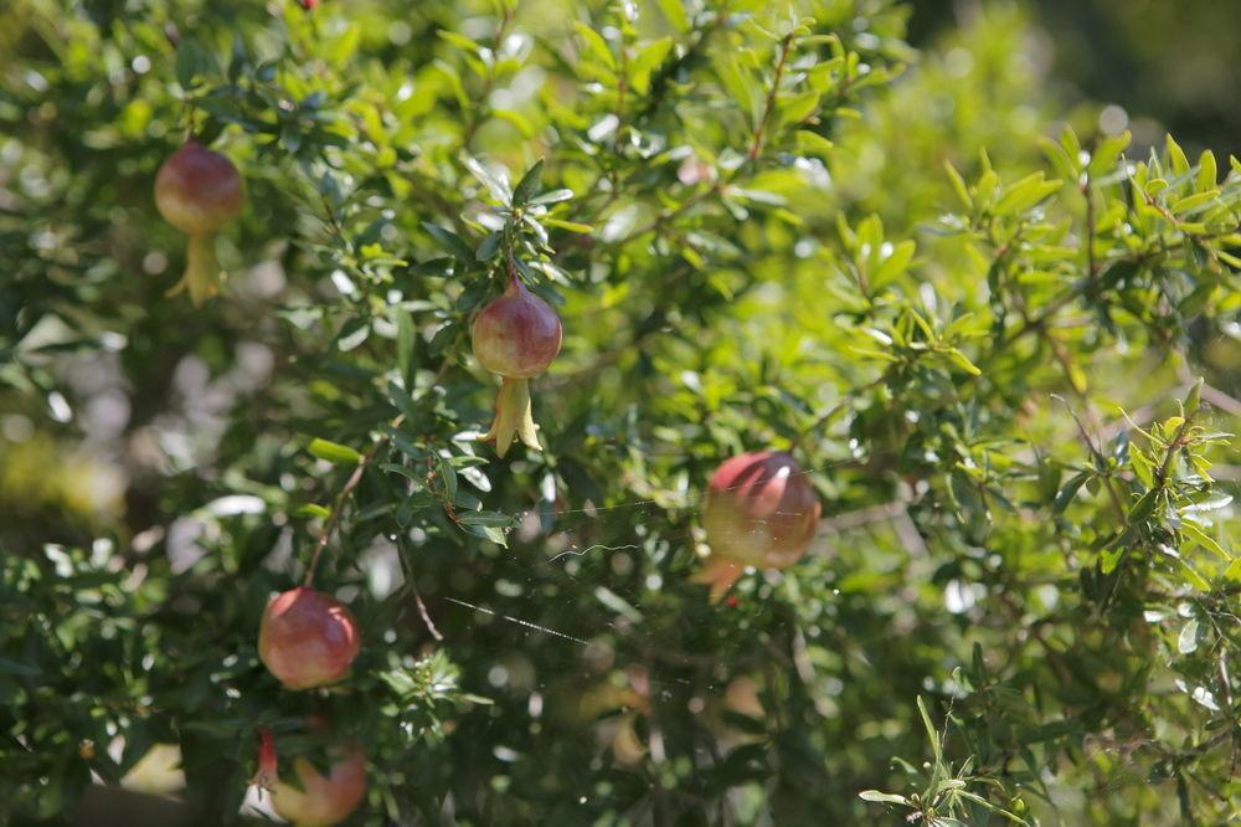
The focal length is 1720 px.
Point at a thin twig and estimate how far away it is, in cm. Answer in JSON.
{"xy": [344, 502], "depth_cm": 75.5}
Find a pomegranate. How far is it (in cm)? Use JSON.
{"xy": [515, 358], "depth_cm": 67.3}
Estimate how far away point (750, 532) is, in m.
0.742
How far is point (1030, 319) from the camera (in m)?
0.801
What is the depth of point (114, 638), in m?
0.808
